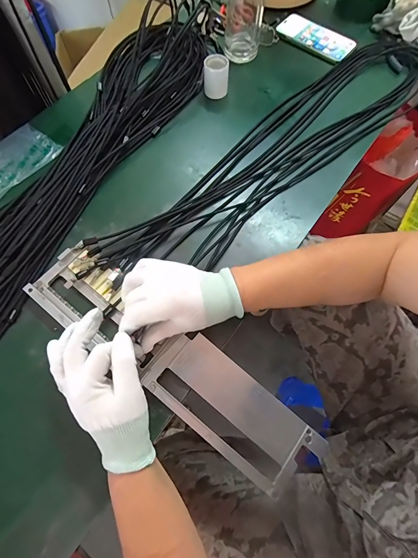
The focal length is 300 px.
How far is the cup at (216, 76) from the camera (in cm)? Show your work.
Edge pixels: (216, 53), (214, 100)
True size across the line of sight: about 8.3 cm
Size in pixels = sqrt((216 - 214)^2 + (100 - 53)^2) = 47 px
Depth = focal length * true size / size in pixels = 300 * 8.3 / 47 = 53.0 cm
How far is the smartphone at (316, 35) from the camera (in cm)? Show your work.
Edge pixels: (281, 21), (348, 54)
True size across the line of sight: about 14.9 cm
Size in pixels = sqrt((348 - 281)^2 + (54 - 21)^2) = 75 px
Depth = focal length * true size / size in pixels = 300 * 14.9 / 75 = 59.6 cm
